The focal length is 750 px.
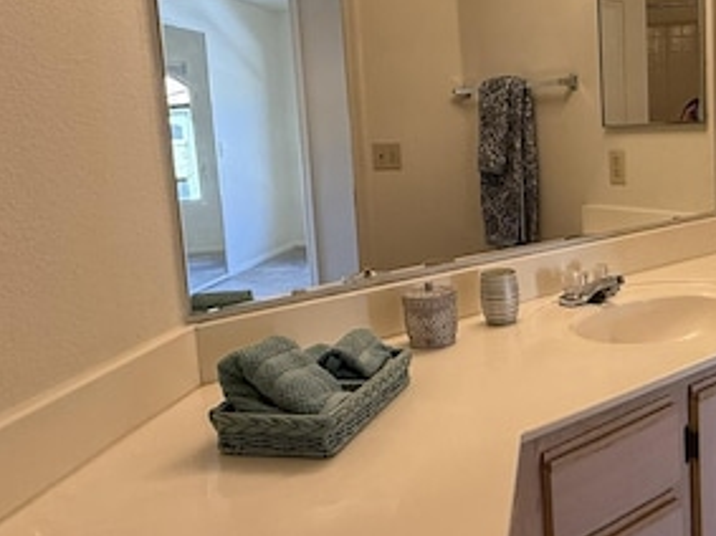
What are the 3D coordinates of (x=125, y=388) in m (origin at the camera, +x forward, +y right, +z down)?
(1.18, -0.31, 0.17)

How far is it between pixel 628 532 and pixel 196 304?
0.81m

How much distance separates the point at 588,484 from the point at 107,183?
831 mm

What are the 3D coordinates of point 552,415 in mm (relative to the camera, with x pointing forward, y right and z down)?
(1046, 281, 210)

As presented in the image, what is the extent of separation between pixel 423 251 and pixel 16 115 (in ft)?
2.70

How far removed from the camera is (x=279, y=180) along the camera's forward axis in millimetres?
1424

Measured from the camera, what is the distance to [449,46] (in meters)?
1.53

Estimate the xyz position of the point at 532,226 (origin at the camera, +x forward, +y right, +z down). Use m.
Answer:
(1.72, 0.42, -0.10)

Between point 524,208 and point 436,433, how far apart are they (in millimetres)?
801

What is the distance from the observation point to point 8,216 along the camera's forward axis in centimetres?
98

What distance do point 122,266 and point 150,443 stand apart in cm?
26

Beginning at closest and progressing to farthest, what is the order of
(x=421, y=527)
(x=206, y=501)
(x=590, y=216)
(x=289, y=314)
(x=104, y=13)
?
(x=421, y=527)
(x=206, y=501)
(x=104, y=13)
(x=289, y=314)
(x=590, y=216)

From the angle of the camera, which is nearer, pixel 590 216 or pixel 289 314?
pixel 289 314

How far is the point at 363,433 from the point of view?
1.08 m

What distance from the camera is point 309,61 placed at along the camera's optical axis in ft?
4.69

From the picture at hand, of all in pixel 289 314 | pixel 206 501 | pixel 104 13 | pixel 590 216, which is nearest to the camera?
pixel 206 501

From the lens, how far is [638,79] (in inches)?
73.0

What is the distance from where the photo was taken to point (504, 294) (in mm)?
1531

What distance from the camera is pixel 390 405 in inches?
46.1

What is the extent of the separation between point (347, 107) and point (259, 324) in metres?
0.44

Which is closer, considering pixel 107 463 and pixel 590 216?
pixel 107 463

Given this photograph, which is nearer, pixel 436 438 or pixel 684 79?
pixel 436 438

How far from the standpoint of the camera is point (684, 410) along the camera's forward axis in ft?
4.02
